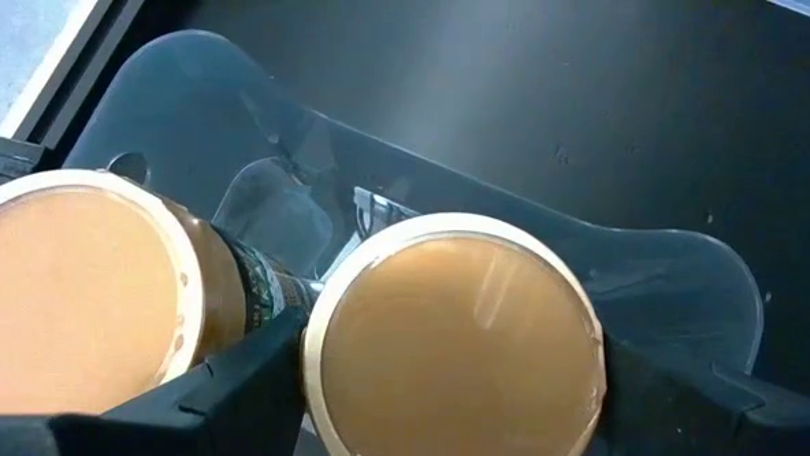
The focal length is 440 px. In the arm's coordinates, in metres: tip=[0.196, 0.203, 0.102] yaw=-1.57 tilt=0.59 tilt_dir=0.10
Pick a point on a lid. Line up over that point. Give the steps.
Lid: pixel (453, 349)
Going straight down, the gripper lands at: (439, 328)
Error right in the picture: about 0.003 m
Error up in the picture: about -0.006 m
Picture right, in the arm's axes = (cos(yaw), sin(yaw)) = (cos(-1.57), sin(-1.57)) = (0.001, -1.000)
Picture up, in the arm's axes = (-sin(yaw), cos(yaw)) = (1.000, 0.001)
Move = error right * picture right + error up * picture up = 0.003 * (0.001, -1.000) + (-0.006) * (1.000, 0.001) = (-0.006, -0.003) m
Target = tip + move = (0.196, 0.203) + (-0.006, -0.003) = (0.190, 0.200) m
Distance to move = sqrt((-0.006)^2 + (-0.003)^2) = 0.007 m
Lined up before moving (within 0.02 m)? 0.007 < 0.02, so yes
